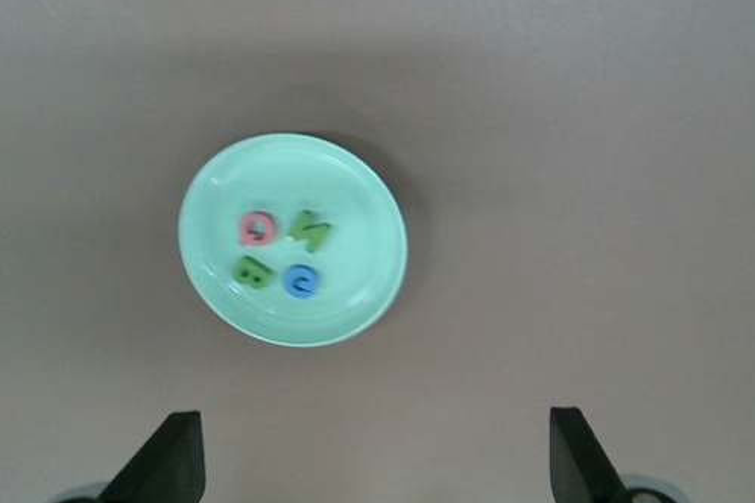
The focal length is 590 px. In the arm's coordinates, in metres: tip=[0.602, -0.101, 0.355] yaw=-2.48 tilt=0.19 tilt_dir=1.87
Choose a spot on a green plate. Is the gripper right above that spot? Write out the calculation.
Green plate: at (292, 231)
Where the gripper would land: (426, 154)
Gap right in the image: about -0.120 m
Gap up in the image: about -0.069 m
Image right, in the arm's axes = (cos(yaw), sin(yaw)) = (cos(-2.48), sin(-2.48)) = (-0.789, -0.614)
Image up, in the arm's axes = (-sin(yaw), cos(yaw)) = (0.614, -0.789)
Move = gap right * image right + gap up * image up = -0.120 * (-0.789, -0.614) + (-0.069) * (0.614, -0.789) = (0.052, 0.128) m
Goal = tip + move = (0.602, -0.101) + (0.052, 0.128) = (0.654, 0.027) m
Length of the move = sqrt(0.052^2 + 0.128^2) = 0.138 m
Lined up (within 0.02 m)? 0.138 >= 0.02, so no
